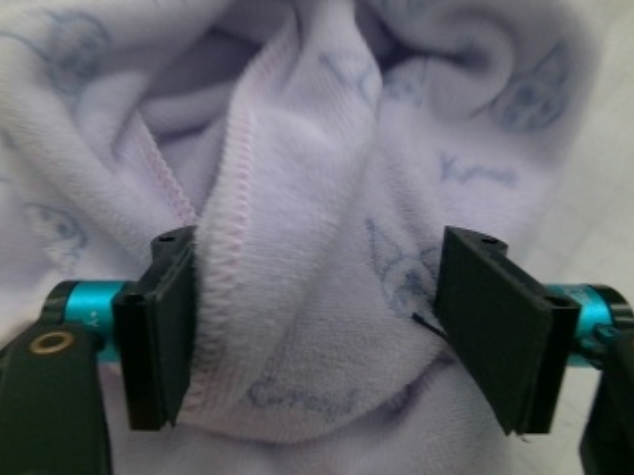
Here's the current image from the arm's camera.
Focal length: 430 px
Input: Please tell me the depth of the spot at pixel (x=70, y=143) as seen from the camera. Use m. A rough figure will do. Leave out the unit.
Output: 0.10
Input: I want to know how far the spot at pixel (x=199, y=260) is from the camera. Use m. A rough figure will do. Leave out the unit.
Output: 0.08
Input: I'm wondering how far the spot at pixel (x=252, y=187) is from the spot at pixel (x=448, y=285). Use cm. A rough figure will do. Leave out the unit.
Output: 4
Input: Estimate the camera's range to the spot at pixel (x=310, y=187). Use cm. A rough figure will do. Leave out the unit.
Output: 9
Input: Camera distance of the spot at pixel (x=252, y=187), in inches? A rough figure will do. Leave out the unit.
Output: 3
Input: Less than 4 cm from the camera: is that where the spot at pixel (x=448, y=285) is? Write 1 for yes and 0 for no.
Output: 0
